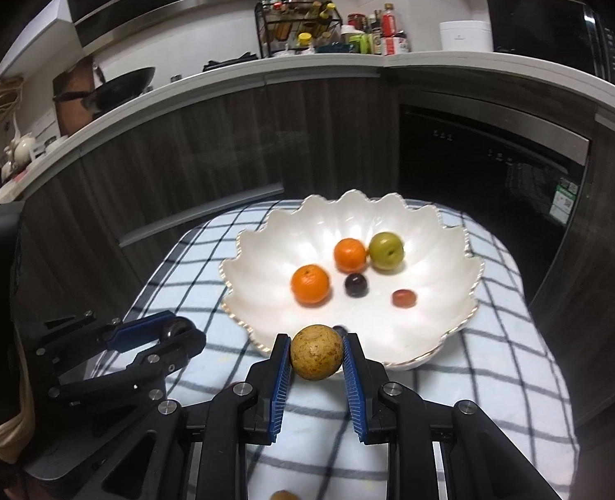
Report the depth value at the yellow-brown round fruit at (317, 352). I'd estimate 10.1 centimeters.
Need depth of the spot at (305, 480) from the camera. Maybe 13.7 centimeters.
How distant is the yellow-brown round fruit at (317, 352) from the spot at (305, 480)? Around 14.0 centimeters, point to point.
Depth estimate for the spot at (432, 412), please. 6.1 centimeters or so.
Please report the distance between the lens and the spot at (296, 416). It's about 18.8 centimeters away.
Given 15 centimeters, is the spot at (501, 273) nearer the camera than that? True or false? False
